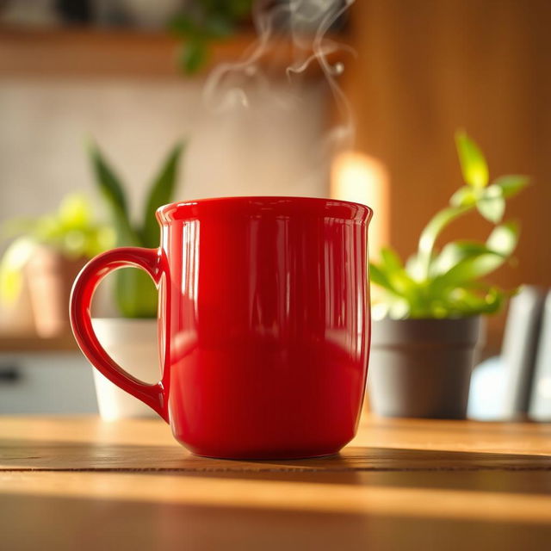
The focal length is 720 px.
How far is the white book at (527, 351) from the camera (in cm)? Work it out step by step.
Opposite edges: (534, 286), (510, 419)
True span ≈ 26.1 cm
Span in pixels = √((534 - 510)² + (419 - 286)²) = 135 px
Distance from the camera = focal length · true span / span in pixels = 720 · 26.1 / 135 = 139.2 cm
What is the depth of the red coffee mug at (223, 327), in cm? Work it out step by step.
Opposite edges: (70, 323), (371, 323)
True span ≈ 16.2 cm
Span in pixels = 371 - 70 = 301 px
Distance from the camera = focal length · true span / span in pixels = 720 · 16.2 / 301 = 38.8 cm
